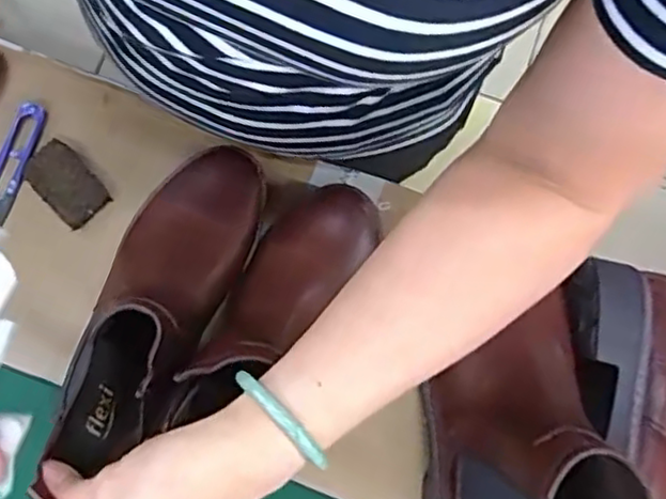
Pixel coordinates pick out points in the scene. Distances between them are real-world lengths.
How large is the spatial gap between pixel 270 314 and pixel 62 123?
0.826 feet

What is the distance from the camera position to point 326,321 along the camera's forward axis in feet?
1.178

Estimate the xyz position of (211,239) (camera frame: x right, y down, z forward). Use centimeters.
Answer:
(-9.3, -0.8, 50.5)

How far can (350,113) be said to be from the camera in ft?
1.380

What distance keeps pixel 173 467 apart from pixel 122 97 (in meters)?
0.349

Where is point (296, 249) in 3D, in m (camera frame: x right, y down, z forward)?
(-0.032, -0.001, 0.521)

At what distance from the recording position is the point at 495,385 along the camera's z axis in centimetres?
48.9

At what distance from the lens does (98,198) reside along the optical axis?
1.771 ft

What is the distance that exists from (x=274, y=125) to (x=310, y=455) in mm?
210

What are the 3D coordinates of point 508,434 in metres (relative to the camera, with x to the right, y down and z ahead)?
(0.100, 0.111, 0.464)

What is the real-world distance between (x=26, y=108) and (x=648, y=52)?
0.464 metres

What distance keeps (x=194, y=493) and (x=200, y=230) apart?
0.751 ft

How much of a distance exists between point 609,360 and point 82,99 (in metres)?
0.440

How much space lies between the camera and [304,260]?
0.520 meters

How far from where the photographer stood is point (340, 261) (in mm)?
534

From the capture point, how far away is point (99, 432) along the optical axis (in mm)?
486

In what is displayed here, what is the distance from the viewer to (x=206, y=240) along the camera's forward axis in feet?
1.654

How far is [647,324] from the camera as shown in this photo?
521 mm
